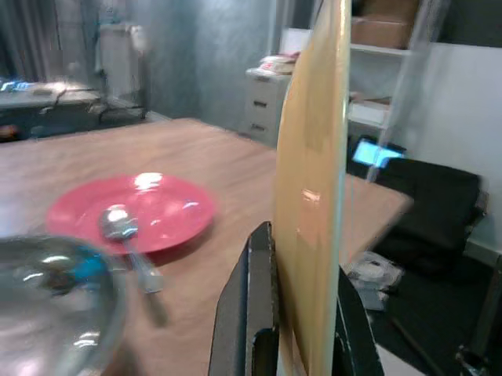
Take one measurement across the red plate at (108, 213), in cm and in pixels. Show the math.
Physical size ≈ 20.2 cm
Opposite edges: (47, 216), (214, 210)
Size in pixels = √((214 - 47)² + (216 - 210)²) = 167 px
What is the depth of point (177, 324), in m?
0.272
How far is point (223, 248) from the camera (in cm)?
37.5
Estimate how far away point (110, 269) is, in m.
0.229
